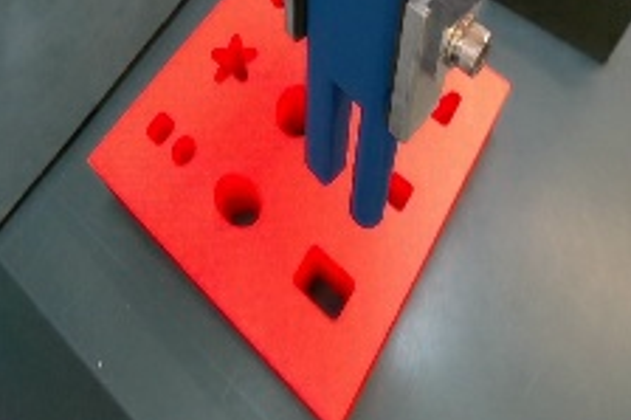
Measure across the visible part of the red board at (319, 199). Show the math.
Real size: about 23.2 cm
Edge pixels: (139, 99), (424, 258)
Apparent size = sqrt((424 - 139)^2 + (258 - 99)^2) = 326 px
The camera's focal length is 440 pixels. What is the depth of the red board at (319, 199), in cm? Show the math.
Depth = focal length * real size / apparent size = 440 * 23.2 / 326 = 31.3 cm
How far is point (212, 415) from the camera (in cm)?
30.2
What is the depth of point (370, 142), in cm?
15.0
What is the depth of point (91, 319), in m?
0.328
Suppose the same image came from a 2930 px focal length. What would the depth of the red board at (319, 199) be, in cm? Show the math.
Depth = focal length * real size / apparent size = 2930 * 23.2 / 326 = 208.5 cm
